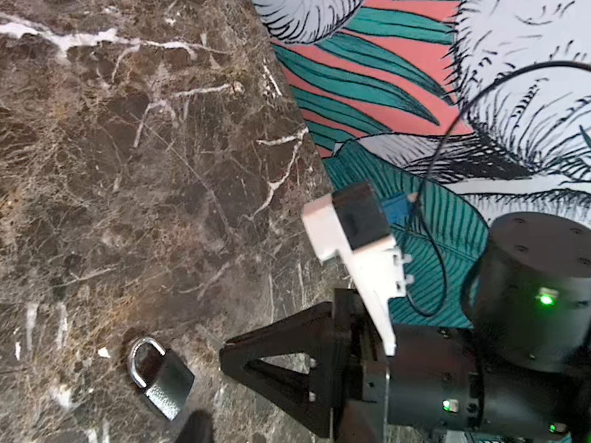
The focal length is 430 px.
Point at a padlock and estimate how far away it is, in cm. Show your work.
Pixel: (165, 387)
Opposite edges: (132, 346), (185, 400)
Size in the image = sqrt((185 - 132)^2 + (400 - 346)^2) = 76 px
Real size ≈ 4.8 cm
Distance = focal length * real size / size in the image = 430 * 4.8 / 76 = 27.2 cm
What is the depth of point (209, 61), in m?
0.420
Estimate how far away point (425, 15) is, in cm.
50.9
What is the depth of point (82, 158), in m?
0.284
